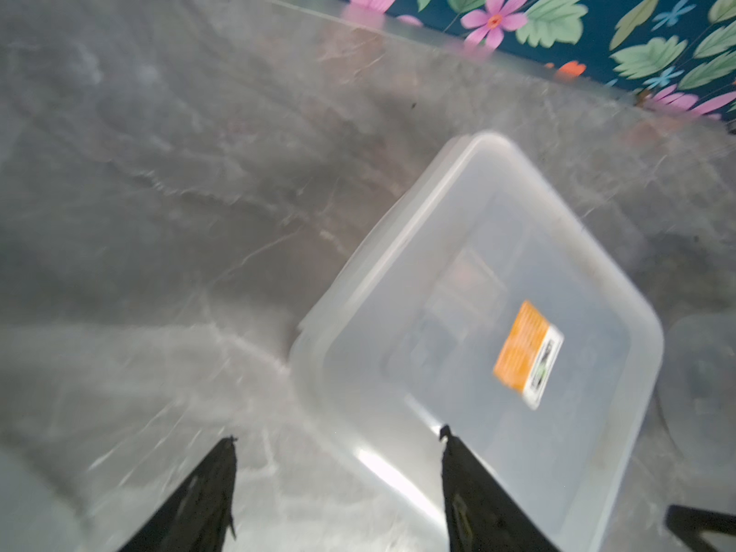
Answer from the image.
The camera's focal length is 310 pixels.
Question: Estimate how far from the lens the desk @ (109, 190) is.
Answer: 0.167 metres

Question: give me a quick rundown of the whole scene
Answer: A translucent square plastic container with an orange and white sticker sits on a glossy grey marbled surface. Pale rounded objects are partly visible at the right and the lower left, and a dark teal floral pattern runs along the top. Black gripper fingers show at the bottom edge.

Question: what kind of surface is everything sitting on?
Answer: A shiny grey surface with a marble-like pattern.

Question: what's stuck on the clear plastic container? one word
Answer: Sticker

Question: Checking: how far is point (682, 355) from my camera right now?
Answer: 0.341 metres

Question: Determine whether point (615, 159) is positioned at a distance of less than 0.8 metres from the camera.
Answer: Yes

